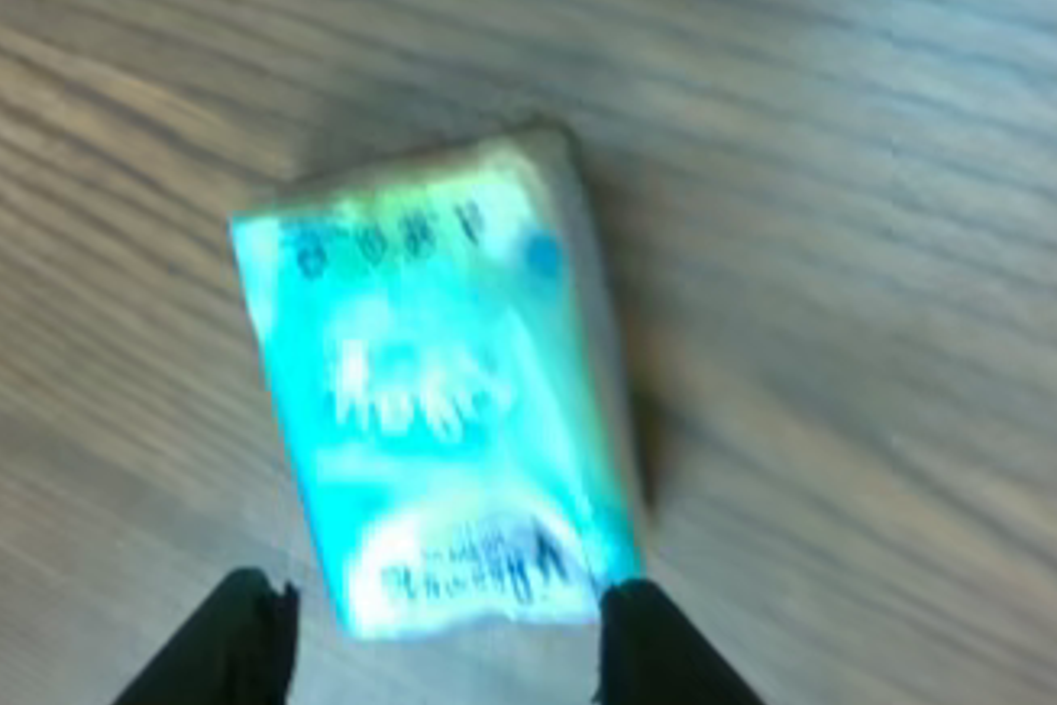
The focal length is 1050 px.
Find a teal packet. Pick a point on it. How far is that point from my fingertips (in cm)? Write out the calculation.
Where the fingertips would meet: pixel (466, 629), depth: about 9.5 cm
Teal packet: pixel (425, 286), depth: about 15.2 cm
Ahead = object depth - fingertip depth = 15.2 - 9.5 = 5.7 cm
Right of the fingertips: about -0.6 cm
Down from the fingertips: about -2.9 cm
Distance = sqrt(ahead^2 + right^2 + down^2) = sqrt(5.7^2 + (-0.6)^2 + (-2.9)^2) = 6.4 cm
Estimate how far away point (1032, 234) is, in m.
0.159
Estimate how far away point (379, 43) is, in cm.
17.8
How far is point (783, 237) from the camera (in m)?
0.168
